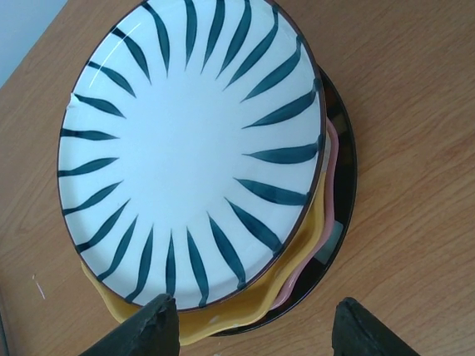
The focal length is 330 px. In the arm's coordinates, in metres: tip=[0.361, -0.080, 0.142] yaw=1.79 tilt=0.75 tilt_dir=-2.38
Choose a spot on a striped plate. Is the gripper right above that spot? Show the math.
Striped plate: pixel (192, 133)
Going straight down, the gripper lands at: (346, 272)
Gap right in the image ≈ -0.077 m
Gap up in the image ≈ 0.087 m
Image right, in the arm's axes = (cos(yaw), sin(yaw)) = (cos(1.79), sin(1.79)) = (-0.217, 0.976)
Image up, in the arm's axes = (-sin(yaw), cos(yaw)) = (-0.976, -0.217)
Move = gap right × image right + gap up × image up = -0.077 × (-0.217, 0.976) + 0.087 × (-0.976, -0.217) = (-0.068, -0.094) m
New position = tip + move = (0.361, -0.080) + (-0.068, -0.094) = (0.293, -0.174) m
Distance to move = √((-0.068)² + (-0.094)²) = 0.116 m
Lined up (within 0.02 m)? 0.116 ≥ 0.02, so no
